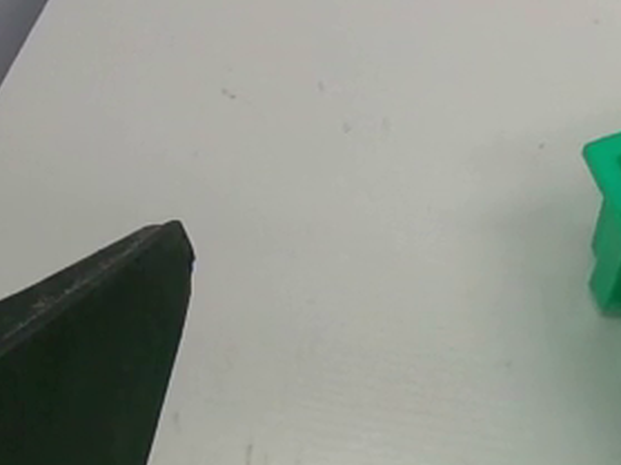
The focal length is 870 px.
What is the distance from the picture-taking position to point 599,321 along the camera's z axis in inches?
14.45

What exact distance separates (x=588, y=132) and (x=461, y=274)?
0.321 ft

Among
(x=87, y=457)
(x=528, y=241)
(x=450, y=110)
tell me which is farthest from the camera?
(x=450, y=110)

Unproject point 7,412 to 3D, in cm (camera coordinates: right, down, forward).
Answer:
(-3.1, 1.9, 10.1)

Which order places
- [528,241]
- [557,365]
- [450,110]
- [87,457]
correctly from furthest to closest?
[450,110] > [528,241] > [557,365] > [87,457]

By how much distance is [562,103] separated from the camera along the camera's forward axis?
41.9 cm

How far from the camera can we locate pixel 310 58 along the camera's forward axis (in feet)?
1.500

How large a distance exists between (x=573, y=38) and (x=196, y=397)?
25.4cm

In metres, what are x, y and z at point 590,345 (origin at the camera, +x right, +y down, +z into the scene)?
(0.119, 0.049, 0.363)

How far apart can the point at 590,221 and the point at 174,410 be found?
0.652 feet

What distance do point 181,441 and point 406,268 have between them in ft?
0.386

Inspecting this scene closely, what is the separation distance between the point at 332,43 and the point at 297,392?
0.186m

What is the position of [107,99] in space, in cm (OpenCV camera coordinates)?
(-10.2, -7.0, 46.6)

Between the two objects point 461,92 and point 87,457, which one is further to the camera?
point 461,92

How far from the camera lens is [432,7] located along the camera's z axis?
18.14 inches

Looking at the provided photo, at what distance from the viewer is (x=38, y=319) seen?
109 mm

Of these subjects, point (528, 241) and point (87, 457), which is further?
point (528, 241)

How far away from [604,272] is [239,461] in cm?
16.6

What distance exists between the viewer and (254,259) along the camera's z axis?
1.344ft

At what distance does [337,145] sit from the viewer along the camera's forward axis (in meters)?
0.430

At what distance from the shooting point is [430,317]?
0.382 m

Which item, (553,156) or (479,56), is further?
(479,56)

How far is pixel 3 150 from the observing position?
0.462 metres
